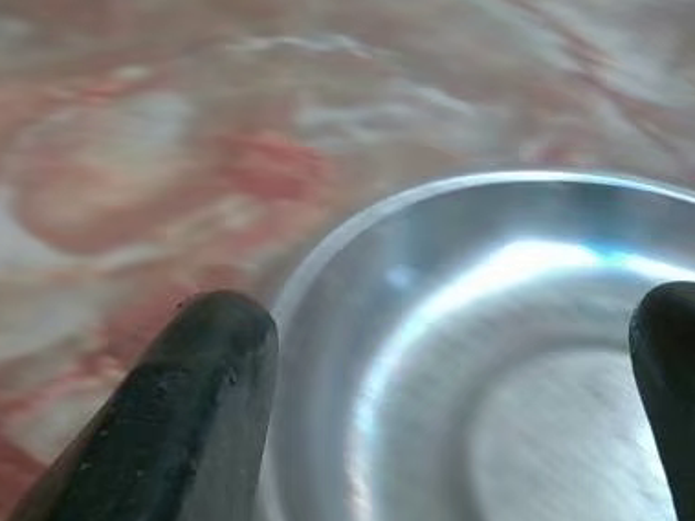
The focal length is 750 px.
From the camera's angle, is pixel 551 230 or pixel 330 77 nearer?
pixel 551 230

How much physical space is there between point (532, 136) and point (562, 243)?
0.327 feet

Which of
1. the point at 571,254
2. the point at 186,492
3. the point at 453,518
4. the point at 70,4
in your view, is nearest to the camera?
the point at 186,492

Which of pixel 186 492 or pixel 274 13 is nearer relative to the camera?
pixel 186 492

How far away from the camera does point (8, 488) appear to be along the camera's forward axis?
6.67 inches

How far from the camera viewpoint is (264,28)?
14.13 inches

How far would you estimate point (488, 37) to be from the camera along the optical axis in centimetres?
38.0

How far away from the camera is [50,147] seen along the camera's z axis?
271 mm

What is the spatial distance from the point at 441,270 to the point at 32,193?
0.452 ft

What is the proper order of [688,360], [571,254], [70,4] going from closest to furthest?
[688,360], [571,254], [70,4]

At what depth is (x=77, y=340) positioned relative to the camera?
0.669 feet

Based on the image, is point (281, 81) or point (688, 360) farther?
point (281, 81)

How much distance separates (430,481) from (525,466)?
1.00 inches

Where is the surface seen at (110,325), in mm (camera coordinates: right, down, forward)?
(-65, 18, 209)

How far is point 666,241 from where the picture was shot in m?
0.220

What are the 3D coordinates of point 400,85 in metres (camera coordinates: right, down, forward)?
(0.024, -0.077, 0.330)

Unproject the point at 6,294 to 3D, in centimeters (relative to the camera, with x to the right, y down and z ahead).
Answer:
(-9.5, 1.0, 21.5)

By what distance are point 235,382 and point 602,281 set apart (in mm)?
166

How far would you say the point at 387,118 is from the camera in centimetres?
30.6

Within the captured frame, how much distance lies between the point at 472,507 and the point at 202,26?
26.6cm

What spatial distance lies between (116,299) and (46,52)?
15.5 cm

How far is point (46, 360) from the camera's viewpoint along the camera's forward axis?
0.198 metres

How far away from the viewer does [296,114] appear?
30.2 centimetres
